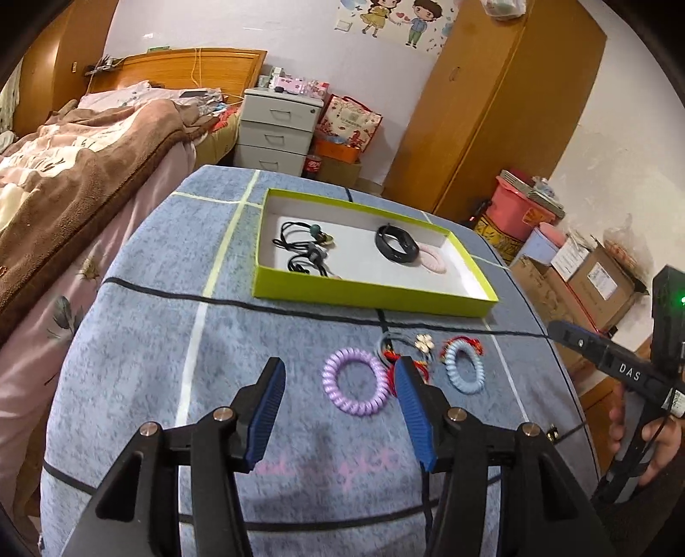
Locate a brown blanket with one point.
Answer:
(64, 180)

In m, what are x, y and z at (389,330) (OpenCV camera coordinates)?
(0.047, 0.033, 0.235)

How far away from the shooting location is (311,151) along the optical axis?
1.407m

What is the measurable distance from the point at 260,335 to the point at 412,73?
1895 mm

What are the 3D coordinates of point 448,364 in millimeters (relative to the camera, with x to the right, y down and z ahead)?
(98, 61, 213)

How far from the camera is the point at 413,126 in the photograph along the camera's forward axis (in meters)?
1.407

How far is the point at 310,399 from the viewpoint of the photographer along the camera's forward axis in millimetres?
168

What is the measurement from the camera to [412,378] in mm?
97

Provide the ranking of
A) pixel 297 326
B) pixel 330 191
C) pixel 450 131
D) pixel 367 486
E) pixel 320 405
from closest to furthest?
1. pixel 367 486
2. pixel 320 405
3. pixel 297 326
4. pixel 330 191
5. pixel 450 131

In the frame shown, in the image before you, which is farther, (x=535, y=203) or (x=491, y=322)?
(x=535, y=203)

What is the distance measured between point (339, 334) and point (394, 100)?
1.798m

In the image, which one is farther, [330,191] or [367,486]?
[330,191]

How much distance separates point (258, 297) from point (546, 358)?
0.390 m

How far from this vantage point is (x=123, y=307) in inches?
6.01

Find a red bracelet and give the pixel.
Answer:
(391, 357)

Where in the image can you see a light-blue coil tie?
(464, 369)

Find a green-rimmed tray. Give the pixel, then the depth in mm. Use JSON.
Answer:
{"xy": [372, 296], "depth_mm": 232}

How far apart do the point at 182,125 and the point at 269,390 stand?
88.0 cm

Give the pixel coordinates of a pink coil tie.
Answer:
(432, 261)

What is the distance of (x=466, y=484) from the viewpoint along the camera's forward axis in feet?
0.150

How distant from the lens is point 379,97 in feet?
4.453

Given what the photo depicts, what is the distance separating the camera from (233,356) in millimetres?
170

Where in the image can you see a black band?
(396, 248)
